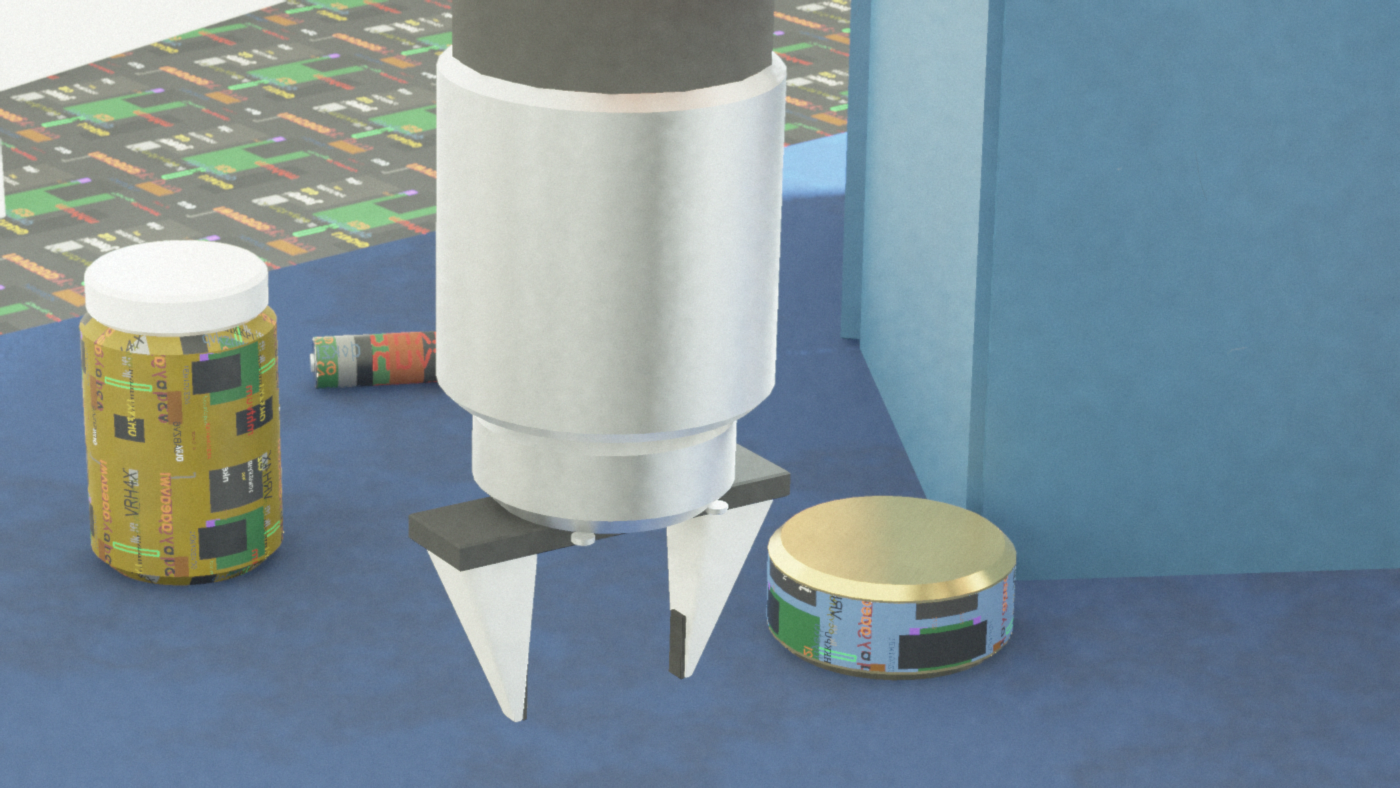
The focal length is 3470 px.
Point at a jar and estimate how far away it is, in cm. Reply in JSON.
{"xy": [181, 412], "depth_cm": 119.8}
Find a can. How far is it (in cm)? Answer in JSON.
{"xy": [891, 587], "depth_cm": 115.1}
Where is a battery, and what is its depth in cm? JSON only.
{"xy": [374, 359], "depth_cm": 140.4}
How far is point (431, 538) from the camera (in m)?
0.732
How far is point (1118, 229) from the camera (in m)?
1.198
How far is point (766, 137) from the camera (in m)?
0.708
